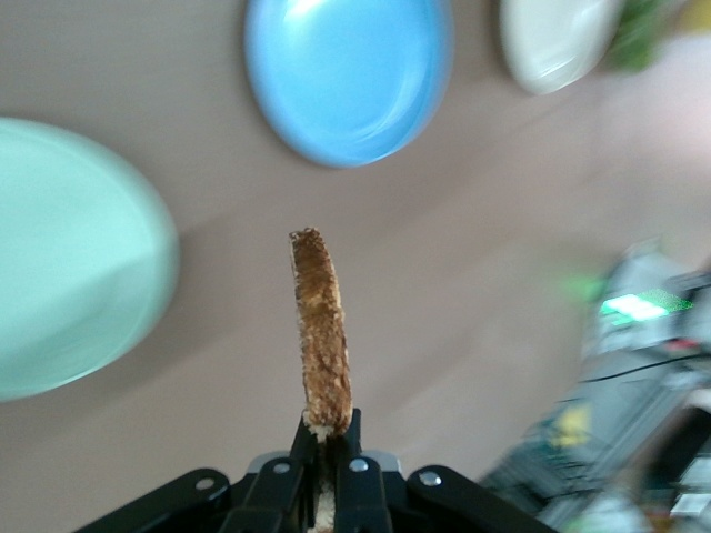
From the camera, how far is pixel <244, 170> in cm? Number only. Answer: 38.9
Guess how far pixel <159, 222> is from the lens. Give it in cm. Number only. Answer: 36.2
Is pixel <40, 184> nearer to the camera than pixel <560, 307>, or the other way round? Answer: pixel <40, 184>
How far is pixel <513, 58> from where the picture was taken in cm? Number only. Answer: 52.7
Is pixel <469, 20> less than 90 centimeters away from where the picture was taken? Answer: yep
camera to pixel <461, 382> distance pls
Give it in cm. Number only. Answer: 71.1
